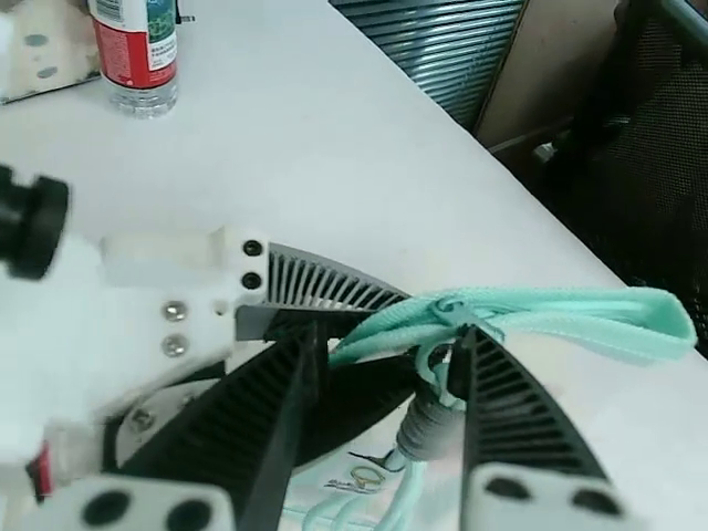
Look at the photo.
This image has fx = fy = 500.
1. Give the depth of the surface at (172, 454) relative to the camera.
0.08m
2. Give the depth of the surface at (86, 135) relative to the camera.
0.42m
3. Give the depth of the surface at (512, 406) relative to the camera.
0.10m
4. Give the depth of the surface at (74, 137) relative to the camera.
0.42m
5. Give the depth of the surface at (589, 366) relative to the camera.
0.40m
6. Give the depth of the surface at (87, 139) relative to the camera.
0.42m
